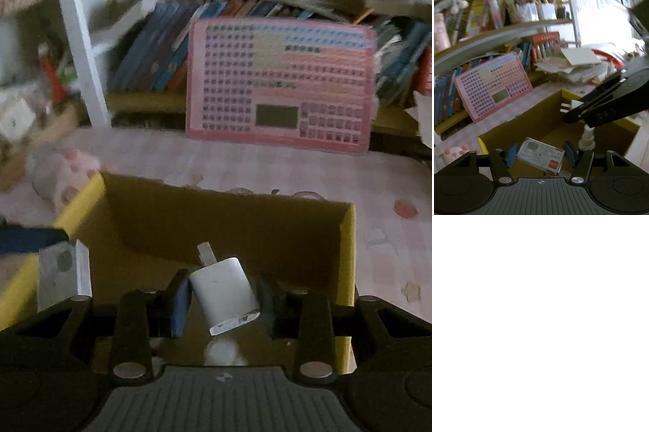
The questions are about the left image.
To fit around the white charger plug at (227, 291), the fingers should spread 2.3 cm.
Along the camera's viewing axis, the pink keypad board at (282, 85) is 48.9 cm out.
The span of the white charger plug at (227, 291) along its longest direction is 4.1 cm.
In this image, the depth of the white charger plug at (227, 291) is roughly 13.1 cm.
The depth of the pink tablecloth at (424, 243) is 34.2 cm.
